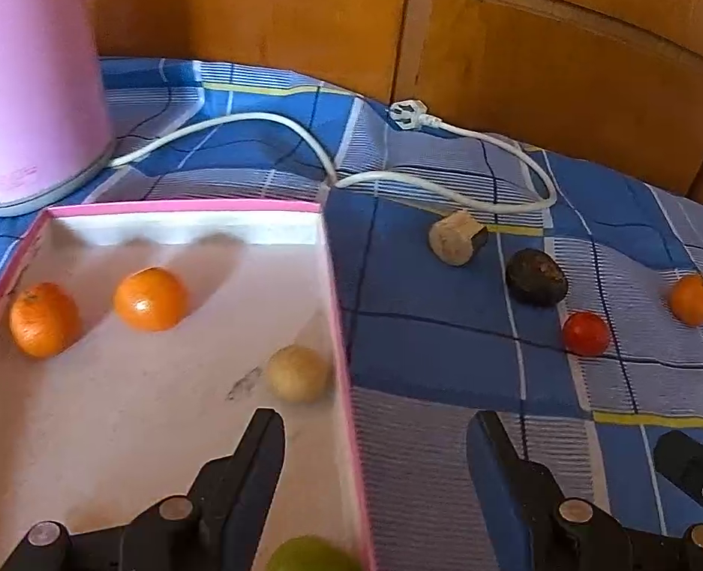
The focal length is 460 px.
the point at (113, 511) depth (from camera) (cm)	15.7
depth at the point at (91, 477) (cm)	16.6
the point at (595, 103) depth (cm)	41.5
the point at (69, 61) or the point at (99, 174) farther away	point at (99, 174)
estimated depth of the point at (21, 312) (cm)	18.6
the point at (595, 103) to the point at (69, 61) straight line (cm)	49.1
